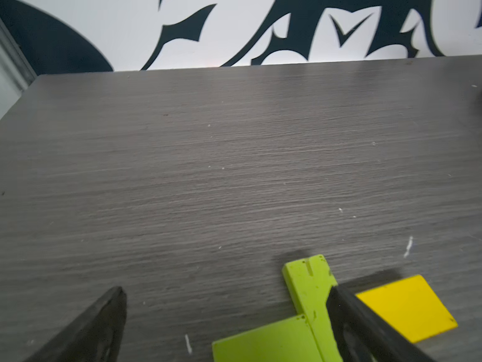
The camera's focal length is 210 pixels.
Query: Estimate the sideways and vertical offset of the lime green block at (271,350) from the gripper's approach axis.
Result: Shift 2.8 centimetres to the right and 5.3 centimetres down.
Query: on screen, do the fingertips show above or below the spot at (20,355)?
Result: In the shot, the fingertips are above the spot at (20,355).
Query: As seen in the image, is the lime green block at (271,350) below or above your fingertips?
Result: In the image, the lime green block at (271,350) is below the fingertips.
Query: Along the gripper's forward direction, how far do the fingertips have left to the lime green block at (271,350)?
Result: Approximately 0.6 centimetres.
